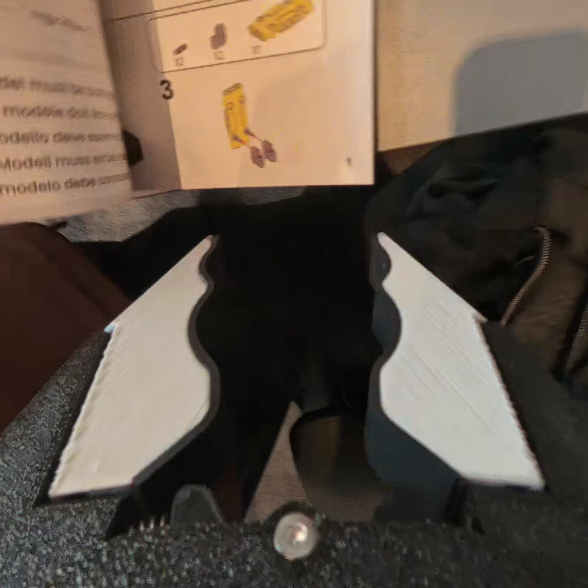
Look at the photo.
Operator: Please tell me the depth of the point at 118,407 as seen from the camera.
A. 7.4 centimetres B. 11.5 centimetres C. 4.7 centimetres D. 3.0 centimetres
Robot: A
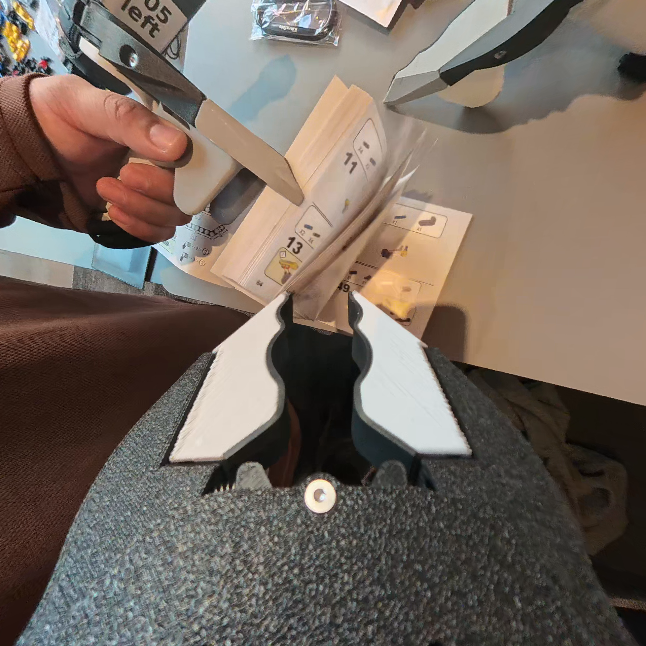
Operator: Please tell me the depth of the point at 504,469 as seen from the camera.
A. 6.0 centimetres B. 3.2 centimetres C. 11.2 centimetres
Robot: A
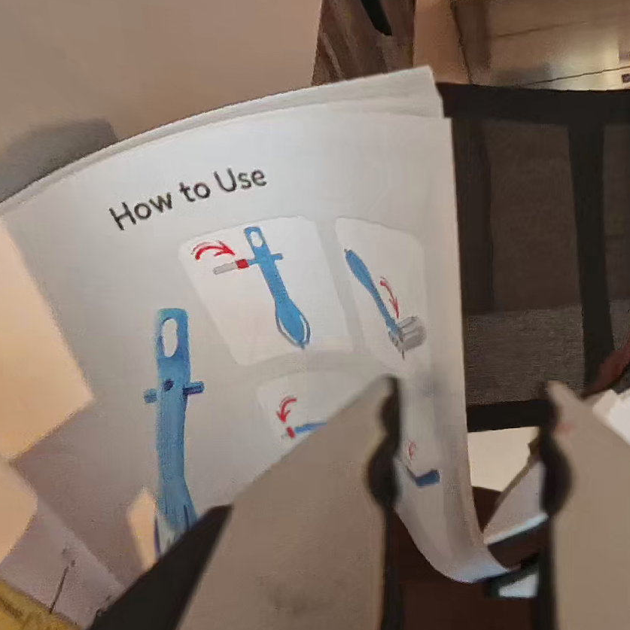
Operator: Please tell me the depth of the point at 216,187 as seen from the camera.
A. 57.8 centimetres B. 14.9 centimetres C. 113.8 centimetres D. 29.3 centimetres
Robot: B
